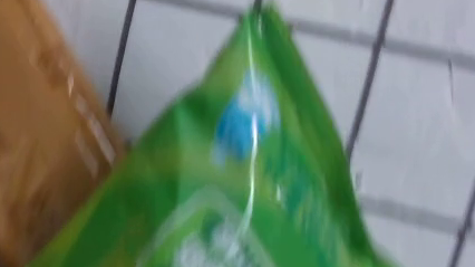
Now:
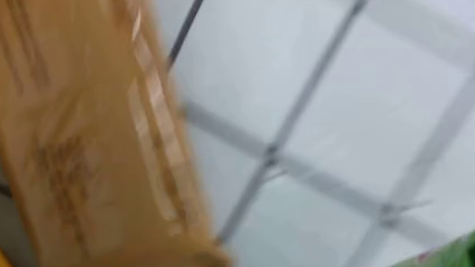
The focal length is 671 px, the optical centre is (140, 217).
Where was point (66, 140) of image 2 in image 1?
[31, 194]
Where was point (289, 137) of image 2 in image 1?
hidden
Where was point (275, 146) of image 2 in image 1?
hidden
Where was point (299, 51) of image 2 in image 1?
hidden
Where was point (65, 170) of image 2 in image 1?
[36, 220]
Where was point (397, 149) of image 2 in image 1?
hidden
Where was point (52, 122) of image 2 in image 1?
[17, 181]
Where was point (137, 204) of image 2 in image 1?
hidden
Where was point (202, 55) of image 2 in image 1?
[133, 99]
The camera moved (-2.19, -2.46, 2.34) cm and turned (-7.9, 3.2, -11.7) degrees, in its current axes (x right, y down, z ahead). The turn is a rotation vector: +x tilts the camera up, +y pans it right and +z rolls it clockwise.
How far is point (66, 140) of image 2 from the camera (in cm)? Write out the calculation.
In image 1: (31, 194)
Lens distortion: small
Without the rotation = (31, 194) rotated by (7.9, -3.2, 11.7) degrees = (7, 74)
Shift in y = 74 - 140 = -66 px
Pixels from centre = 74 - 217 = -143 px
Depth = (focal length · move down - pixels from centre · move ahead) / shift = (671 · (-2.46) - (-143) · 2.34) / (-66) = (-1650.66 - (-334.62)) / (-66) = -1316.04 / (-66) = 19.9 cm
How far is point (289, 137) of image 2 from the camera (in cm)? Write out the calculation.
In image 1: hidden, so can't triangulate
Depth by eye ≈ 20.4 cm
